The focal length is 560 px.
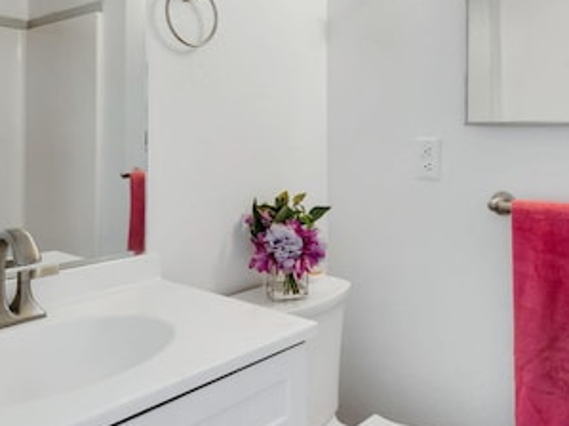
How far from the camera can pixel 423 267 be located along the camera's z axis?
5.56ft

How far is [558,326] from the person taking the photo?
1396 mm

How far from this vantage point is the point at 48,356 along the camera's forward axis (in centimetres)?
106

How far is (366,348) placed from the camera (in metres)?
1.87

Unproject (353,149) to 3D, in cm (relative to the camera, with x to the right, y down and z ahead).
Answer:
(23, -22, 182)

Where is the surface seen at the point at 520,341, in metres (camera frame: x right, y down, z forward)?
(0.59, 0.31, 1.44)

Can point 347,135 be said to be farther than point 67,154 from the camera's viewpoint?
Yes

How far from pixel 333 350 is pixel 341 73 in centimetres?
87

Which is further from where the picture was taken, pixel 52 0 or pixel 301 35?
pixel 301 35

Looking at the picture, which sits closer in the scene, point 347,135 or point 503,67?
point 503,67

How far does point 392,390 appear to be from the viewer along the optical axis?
181 cm

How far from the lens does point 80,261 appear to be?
124 centimetres

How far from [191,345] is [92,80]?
65cm

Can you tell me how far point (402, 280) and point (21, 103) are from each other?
1173mm

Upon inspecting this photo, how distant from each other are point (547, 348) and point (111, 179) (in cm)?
113

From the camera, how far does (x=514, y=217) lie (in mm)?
1423

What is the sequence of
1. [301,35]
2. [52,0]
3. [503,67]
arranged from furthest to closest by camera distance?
[301,35], [503,67], [52,0]

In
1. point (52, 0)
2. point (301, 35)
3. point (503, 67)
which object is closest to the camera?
point (52, 0)

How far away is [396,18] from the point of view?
1648 millimetres

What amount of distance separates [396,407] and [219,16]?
4.23ft

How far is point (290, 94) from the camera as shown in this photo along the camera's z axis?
5.64 ft

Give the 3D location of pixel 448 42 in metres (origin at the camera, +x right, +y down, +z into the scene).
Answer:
(0.47, -0.50, 1.55)

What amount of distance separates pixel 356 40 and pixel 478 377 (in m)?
1.07
